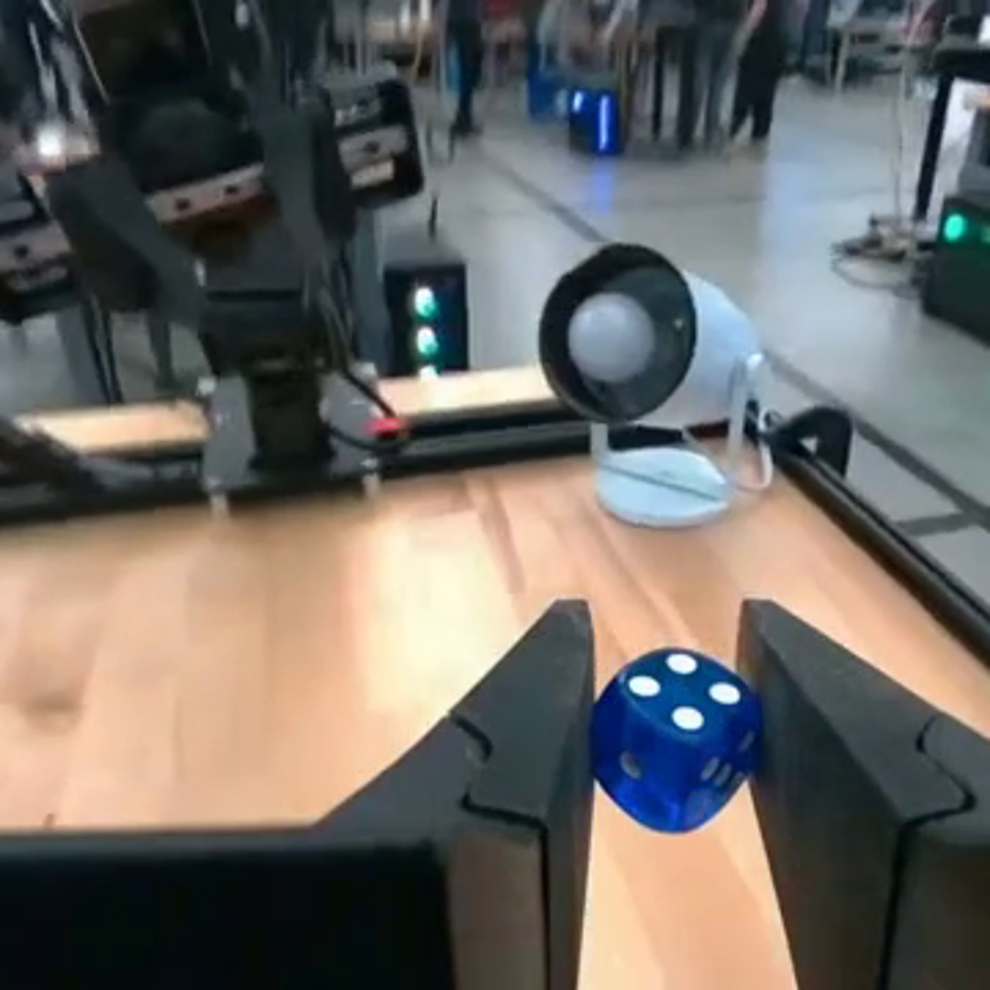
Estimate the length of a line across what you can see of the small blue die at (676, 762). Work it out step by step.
Real span ~ 1.8 cm
Opposite edges: (676, 650), (676, 831)
Span in the image = 831 - 650 = 181 px
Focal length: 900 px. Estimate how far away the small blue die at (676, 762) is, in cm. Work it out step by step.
Distance from the camera = focal length * real span / span in the image = 900 * 1.8 / 181 = 9.0 cm
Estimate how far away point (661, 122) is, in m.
5.460
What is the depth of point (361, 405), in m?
0.703
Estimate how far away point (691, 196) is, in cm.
496.5
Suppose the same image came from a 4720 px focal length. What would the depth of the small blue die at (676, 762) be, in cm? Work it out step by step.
Distance from the camera = focal length * real span / span in the image = 4720 * 1.8 / 181 = 46.9 cm
